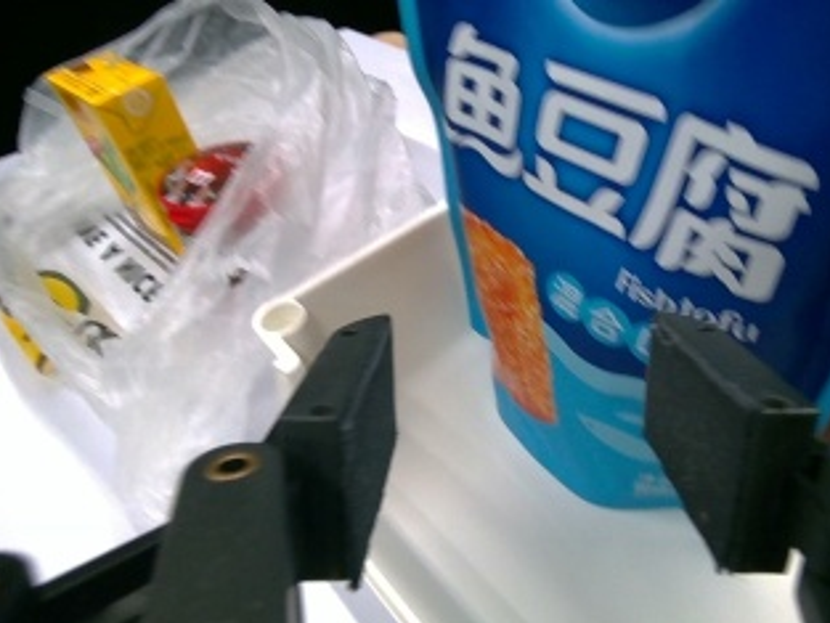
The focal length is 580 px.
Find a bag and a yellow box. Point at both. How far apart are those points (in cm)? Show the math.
Bag: at (163, 359), depth ≈ 22.7 cm
Yellow box: at (112, 94), depth ≈ 30.2 cm
Difference across the image ≈ 15.1 cm
Depth difference = 30.2 - 22.7 = 7.5 cm
Distance = √(difference across the image² + depth difference²) = √(15.1² + 7.5²) = 16.9 cm
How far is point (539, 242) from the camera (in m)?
0.178
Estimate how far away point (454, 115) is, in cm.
19.0
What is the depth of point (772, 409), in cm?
7.1
